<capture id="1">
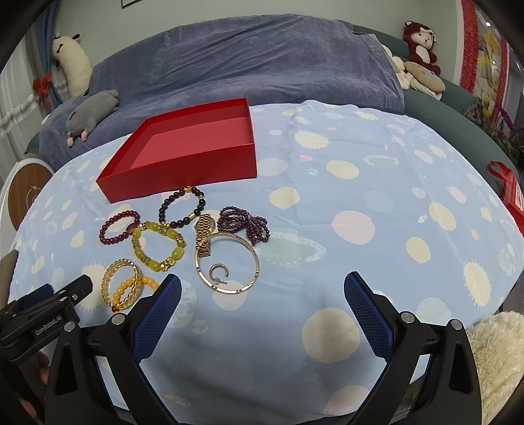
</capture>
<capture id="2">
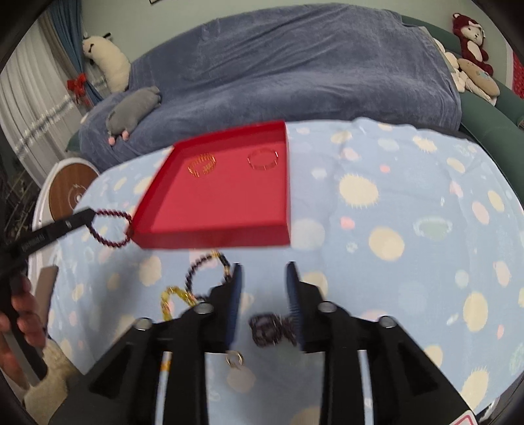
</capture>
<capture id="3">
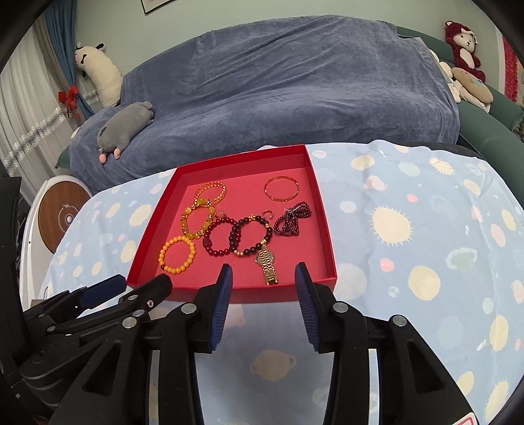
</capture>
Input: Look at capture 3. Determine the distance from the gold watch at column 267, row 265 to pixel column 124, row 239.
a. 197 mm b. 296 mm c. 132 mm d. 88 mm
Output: b. 296 mm
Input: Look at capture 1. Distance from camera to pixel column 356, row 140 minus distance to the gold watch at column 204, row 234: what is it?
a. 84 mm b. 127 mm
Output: b. 127 mm
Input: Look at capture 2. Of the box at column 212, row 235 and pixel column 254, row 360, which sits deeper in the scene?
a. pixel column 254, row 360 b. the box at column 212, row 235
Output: b. the box at column 212, row 235
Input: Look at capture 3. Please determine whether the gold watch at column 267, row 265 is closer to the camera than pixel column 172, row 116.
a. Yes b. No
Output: a. Yes
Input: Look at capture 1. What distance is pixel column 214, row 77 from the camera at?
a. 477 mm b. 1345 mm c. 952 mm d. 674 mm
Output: c. 952 mm
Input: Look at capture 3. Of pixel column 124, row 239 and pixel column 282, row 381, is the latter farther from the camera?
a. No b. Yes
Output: a. No
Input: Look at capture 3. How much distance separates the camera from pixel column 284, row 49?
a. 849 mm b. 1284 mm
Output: a. 849 mm
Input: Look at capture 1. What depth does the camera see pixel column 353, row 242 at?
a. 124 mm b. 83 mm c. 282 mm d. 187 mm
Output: d. 187 mm
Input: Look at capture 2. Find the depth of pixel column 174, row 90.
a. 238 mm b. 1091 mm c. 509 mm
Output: b. 1091 mm
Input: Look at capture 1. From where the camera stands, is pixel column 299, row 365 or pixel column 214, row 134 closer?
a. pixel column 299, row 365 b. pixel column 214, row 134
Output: a. pixel column 299, row 365
